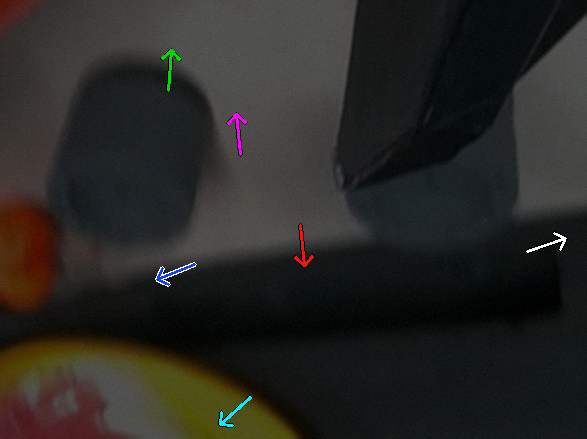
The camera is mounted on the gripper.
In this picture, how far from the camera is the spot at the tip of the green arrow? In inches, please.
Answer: 15.2 in
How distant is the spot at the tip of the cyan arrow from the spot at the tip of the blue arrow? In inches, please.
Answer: 3.9 in
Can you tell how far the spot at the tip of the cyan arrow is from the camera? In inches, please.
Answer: 17.5 in
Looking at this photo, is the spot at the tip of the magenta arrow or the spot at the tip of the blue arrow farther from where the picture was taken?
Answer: the spot at the tip of the blue arrow
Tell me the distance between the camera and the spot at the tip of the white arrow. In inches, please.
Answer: 17.0 in
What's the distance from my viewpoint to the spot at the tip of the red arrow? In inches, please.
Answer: 19.1 in
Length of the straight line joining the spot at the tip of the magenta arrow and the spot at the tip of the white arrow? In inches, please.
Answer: 6.3 in
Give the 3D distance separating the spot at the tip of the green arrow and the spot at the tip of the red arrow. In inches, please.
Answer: 5.9 in
